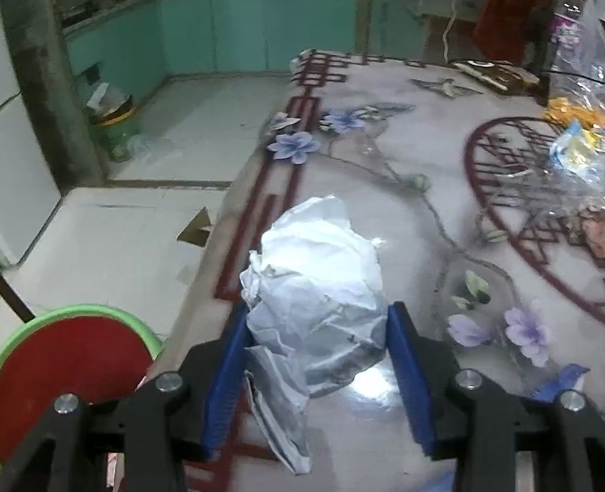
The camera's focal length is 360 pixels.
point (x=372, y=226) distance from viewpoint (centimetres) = 31.0
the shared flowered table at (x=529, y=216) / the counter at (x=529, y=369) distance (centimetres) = 17.3
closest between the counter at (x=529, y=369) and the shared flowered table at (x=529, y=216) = counter
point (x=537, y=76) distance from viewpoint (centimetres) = 53.7
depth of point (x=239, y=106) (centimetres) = 212.4
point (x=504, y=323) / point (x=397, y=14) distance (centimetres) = 113.1
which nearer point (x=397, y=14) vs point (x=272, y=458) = point (x=272, y=458)
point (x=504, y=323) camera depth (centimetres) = 23.5
